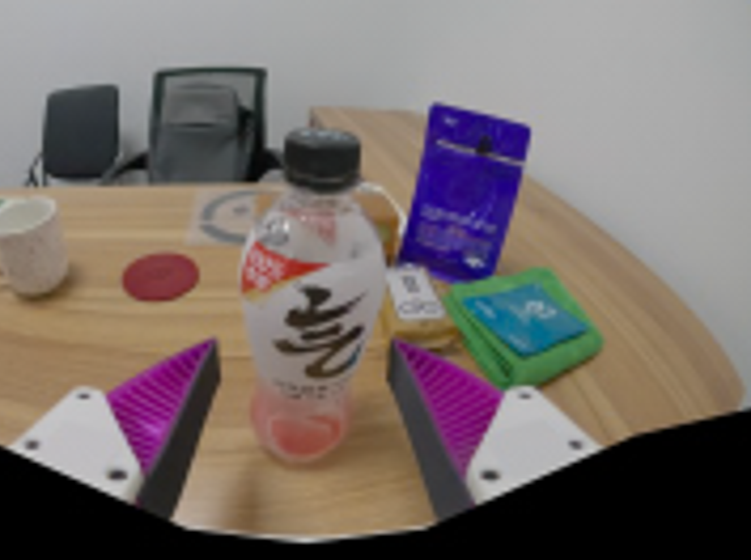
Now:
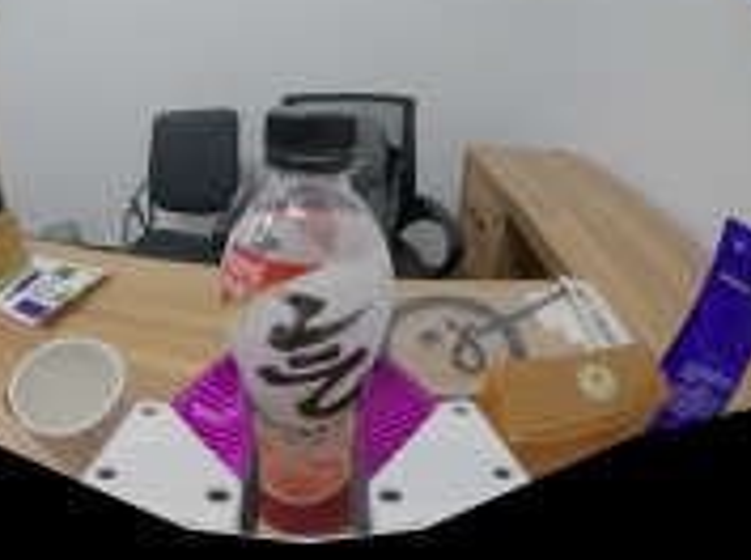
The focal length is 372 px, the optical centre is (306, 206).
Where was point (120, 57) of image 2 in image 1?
[20, 42]
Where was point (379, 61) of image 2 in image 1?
[241, 39]
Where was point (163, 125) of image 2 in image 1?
[55, 102]
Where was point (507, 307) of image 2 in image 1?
hidden
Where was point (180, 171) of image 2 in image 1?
[69, 142]
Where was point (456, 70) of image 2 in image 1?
[309, 45]
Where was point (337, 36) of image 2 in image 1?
[205, 18]
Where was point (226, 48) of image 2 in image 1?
[110, 32]
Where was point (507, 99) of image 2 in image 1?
[355, 70]
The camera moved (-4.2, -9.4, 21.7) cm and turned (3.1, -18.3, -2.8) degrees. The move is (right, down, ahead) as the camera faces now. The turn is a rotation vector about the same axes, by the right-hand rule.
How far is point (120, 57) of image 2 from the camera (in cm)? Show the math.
Same point in image 1: (20, 42)
Lens distortion: too large to triangulate
Depth: about 146.7 cm
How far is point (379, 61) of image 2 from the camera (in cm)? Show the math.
Same point in image 1: (241, 39)
Lens distortion: too large to triangulate
Depth: about 133.7 cm
